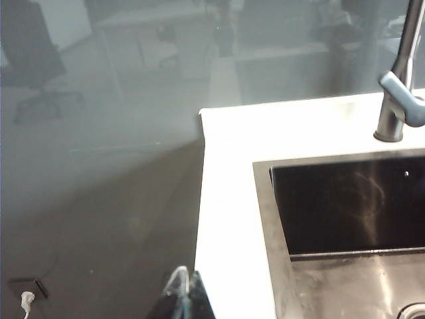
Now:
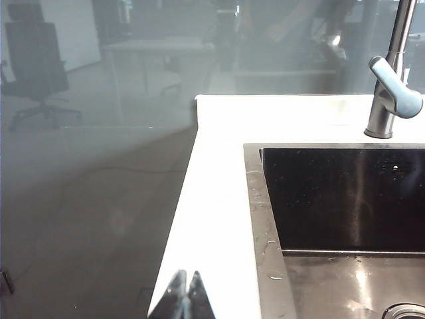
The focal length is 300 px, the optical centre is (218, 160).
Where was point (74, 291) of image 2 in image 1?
[104, 291]
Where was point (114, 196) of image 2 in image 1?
[131, 208]
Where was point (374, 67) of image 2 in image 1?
[383, 83]
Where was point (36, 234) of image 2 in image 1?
[61, 246]
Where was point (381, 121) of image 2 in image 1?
[391, 125]
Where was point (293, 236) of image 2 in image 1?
[308, 242]
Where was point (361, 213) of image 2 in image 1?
[374, 217]
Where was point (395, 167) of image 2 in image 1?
[406, 173]
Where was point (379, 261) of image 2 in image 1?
[393, 259]
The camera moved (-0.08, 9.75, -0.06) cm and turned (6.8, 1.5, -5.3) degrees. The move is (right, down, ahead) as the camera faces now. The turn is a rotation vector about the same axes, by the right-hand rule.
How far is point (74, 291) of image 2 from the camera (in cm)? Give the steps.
Same point in image 1: (104, 291)
Lens distortion: small
Without the rotation = (104, 291) rotated by (-6.8, -1.5, 5.3) degrees = (73, 325)
Parallax in y = 325 - 291 = 34 px
Pixels from centre = 325 - 160 = 165 px
Depth = (focal length × move down - pixels from centre × move ahead) / parallax = (300 × 9.75 - 165 × (-0.06)) / 34 = (2925 - (-9.9)) / 34 = 2934.9 / 34 = 86.3 cm
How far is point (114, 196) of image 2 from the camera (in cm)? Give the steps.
Same point in image 1: (131, 208)
Lens distortion: small
Without the rotation = (131, 208) rotated by (-6.8, -1.5, 5.3) degrees = (114, 237)
Parallax in y = 237 - 196 = 41 px
Pixels from centre = 237 - 160 = 77 px
Depth = (focal length × move down - pixels from centre × move ahead) / parallax = (300 × 9.75 - 77 × (-0.06)) / 41 = (2925 - (-4.62)) / 41 = 2929.62 / 41 = 71.5 cm
